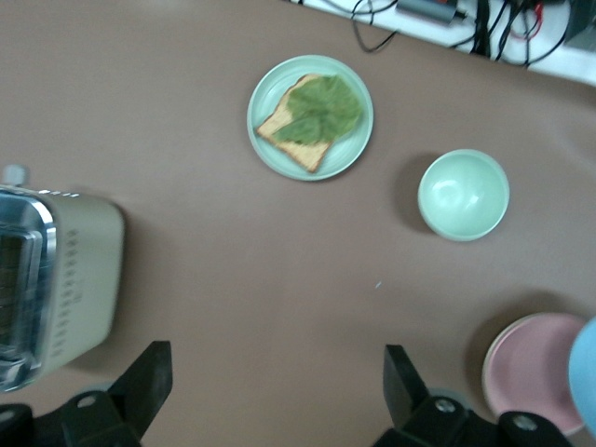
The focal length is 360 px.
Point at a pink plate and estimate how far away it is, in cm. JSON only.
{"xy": [524, 372], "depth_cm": 56.7}
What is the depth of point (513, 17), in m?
0.582
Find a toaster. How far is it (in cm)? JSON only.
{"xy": [60, 237], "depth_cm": 45.1}
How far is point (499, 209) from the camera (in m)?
0.552
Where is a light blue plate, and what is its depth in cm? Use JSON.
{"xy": [346, 149], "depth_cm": 59.5}
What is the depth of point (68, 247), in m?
0.464
